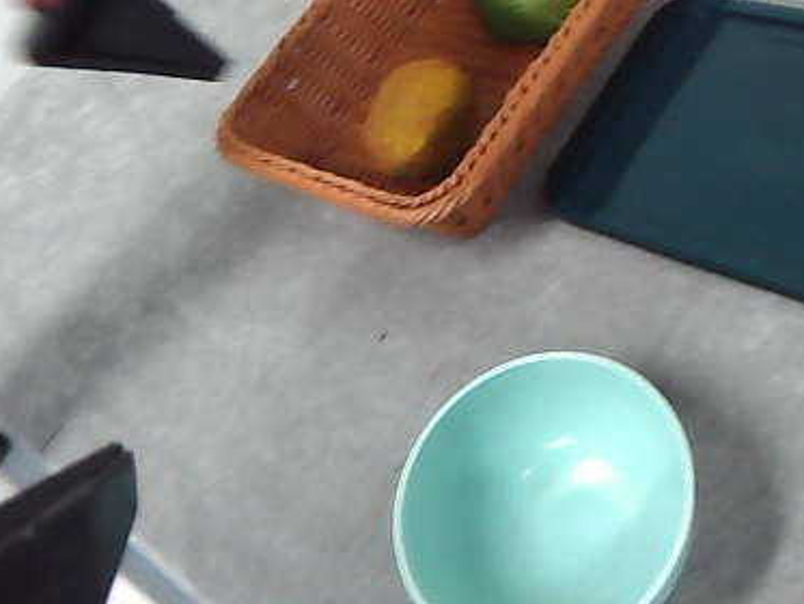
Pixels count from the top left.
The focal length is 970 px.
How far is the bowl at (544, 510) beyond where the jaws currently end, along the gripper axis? about 24.5 centimeters
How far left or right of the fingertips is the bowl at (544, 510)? right by 2.2 centimeters
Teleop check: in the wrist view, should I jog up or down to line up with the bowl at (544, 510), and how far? down by 18.9 centimeters
